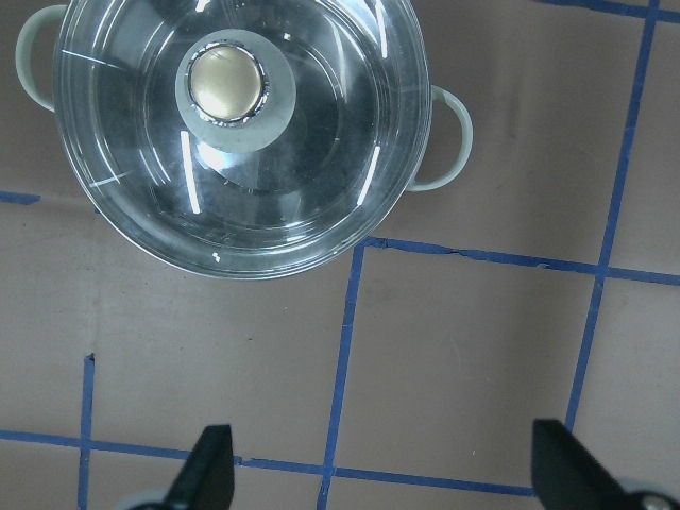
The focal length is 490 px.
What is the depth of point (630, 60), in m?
0.445
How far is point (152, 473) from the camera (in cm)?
49.7
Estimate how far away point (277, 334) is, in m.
0.478
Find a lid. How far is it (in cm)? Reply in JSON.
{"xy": [244, 135], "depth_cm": 28.0}
